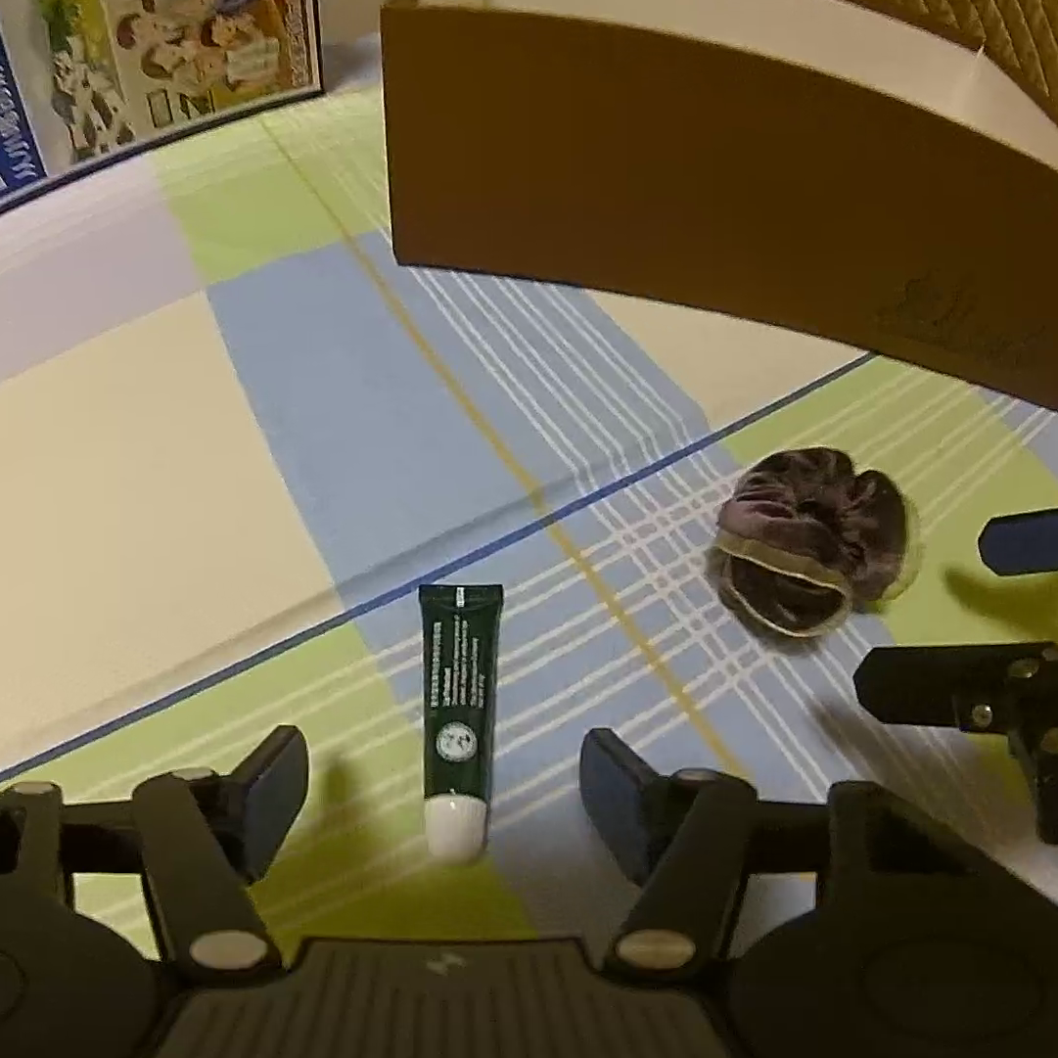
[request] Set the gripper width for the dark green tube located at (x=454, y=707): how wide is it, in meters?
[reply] Approximately 0.019 meters.
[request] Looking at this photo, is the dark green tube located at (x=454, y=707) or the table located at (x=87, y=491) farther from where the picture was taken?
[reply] The table.
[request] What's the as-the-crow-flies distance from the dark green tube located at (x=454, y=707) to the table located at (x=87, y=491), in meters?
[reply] Approximately 0.155 meters.
